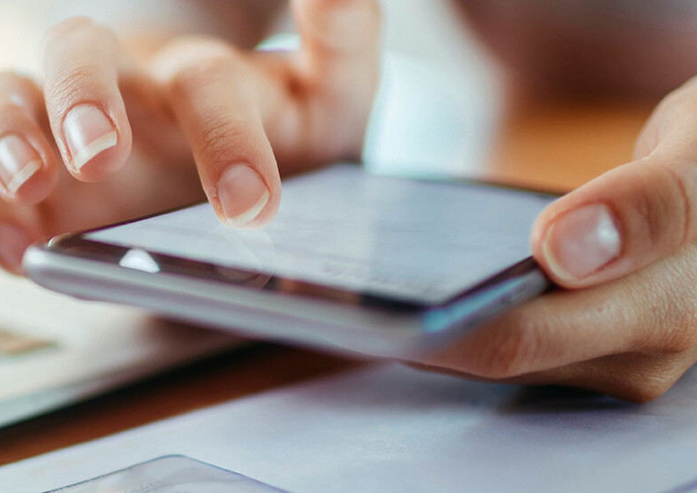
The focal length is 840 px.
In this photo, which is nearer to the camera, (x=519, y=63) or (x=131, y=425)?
(x=131, y=425)

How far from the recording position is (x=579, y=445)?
0.70ft

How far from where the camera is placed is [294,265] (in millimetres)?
206

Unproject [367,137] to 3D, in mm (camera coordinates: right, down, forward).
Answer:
(10, -58, 445)

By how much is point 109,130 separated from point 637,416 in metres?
0.18

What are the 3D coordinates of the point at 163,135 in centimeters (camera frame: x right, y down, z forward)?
(-8, -5, 38)

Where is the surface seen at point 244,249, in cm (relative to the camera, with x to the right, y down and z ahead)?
(-3, 0, 22)

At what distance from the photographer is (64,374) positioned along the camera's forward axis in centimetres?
27

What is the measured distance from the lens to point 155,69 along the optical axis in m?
0.37

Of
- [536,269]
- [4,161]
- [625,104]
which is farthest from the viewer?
[625,104]

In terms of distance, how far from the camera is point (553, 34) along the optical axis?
668 millimetres

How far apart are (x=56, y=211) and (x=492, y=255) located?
0.23 m

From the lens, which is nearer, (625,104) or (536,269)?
(536,269)

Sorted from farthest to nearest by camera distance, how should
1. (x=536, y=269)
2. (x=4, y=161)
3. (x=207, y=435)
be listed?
(x=4, y=161), (x=207, y=435), (x=536, y=269)

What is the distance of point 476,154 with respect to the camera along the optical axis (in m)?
0.68

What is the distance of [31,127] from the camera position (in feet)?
0.99

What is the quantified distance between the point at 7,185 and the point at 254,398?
0.37ft

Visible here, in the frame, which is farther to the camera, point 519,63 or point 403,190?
point 519,63

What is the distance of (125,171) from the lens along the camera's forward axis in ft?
1.24

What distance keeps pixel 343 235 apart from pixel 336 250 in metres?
0.02

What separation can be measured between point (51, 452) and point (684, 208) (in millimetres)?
185

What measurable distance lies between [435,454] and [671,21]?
0.49 meters

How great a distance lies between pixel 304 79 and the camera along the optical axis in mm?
421
